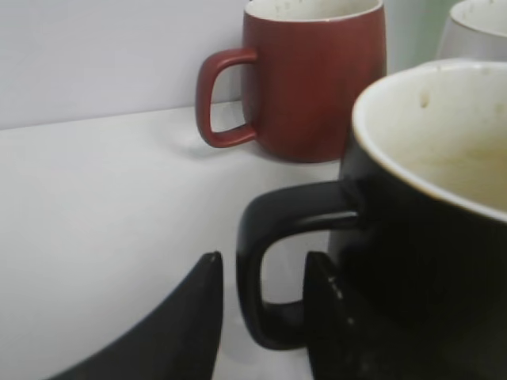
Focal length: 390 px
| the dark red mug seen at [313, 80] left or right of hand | Right. |
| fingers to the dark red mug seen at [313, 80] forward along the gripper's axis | 0.108 metres. |
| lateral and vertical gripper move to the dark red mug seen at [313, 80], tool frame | 0.028 metres to the right, 0.050 metres up. |
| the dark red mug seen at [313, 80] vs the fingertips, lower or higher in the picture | Higher. |
